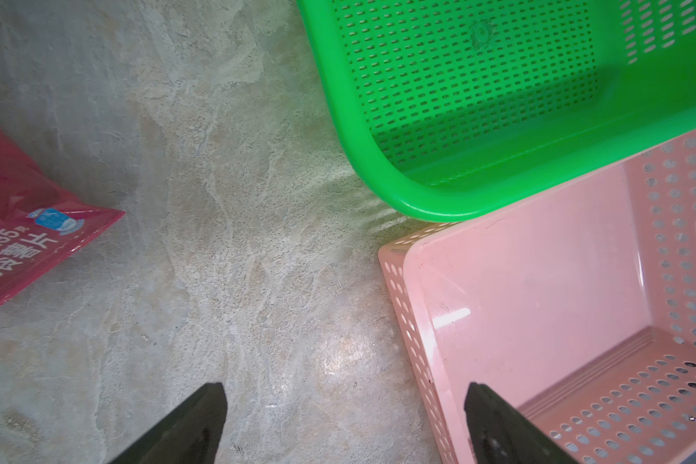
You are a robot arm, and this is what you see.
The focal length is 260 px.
If the robot picked up the magenta bag seen at x=39, y=224, it would carry it to the pink basket seen at x=562, y=300 by moving it to the right in the frame.
In distance from the camera, the pink basket seen at x=562, y=300 compared with the magenta bag seen at x=39, y=224 is farther.
The answer for where the magenta bag seen at x=39, y=224 is vertically in the image relative to the pink basket seen at x=562, y=300 is up.
